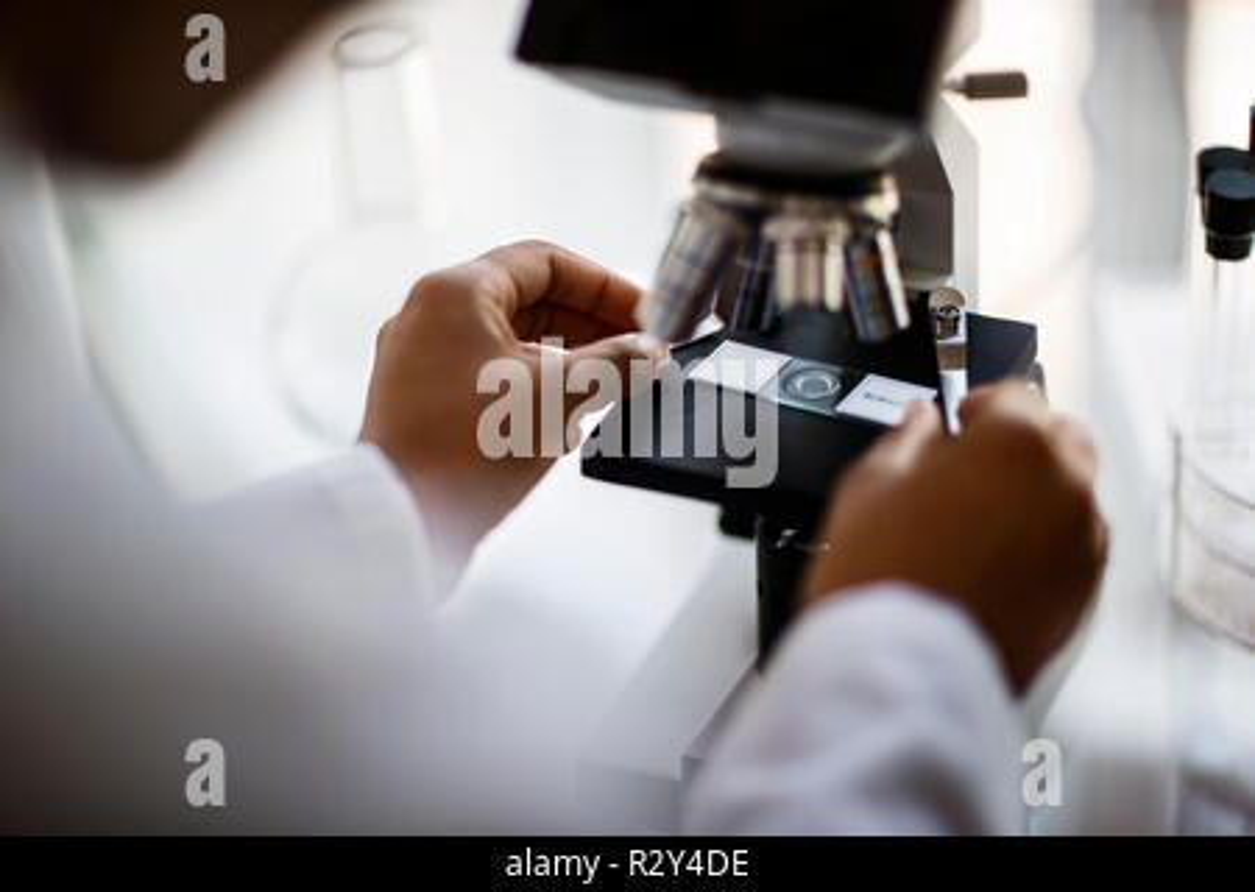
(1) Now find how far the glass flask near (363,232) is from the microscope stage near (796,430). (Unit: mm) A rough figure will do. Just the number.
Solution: 337
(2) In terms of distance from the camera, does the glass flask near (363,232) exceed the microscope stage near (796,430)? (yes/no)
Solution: yes
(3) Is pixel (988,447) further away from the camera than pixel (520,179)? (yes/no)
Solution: no
